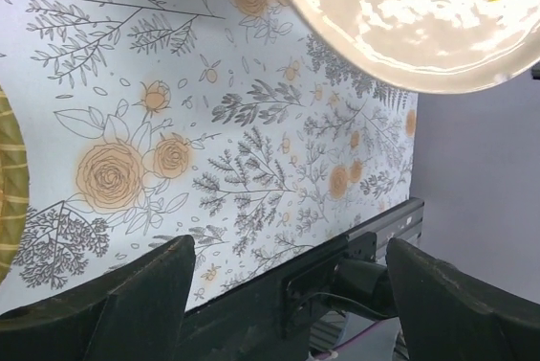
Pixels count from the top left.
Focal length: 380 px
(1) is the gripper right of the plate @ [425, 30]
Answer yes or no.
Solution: No.
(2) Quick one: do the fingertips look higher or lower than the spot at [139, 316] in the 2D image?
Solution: Higher.
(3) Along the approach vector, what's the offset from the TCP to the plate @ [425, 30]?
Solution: 10.3 centimeters.
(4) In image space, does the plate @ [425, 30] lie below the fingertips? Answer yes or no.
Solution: No.
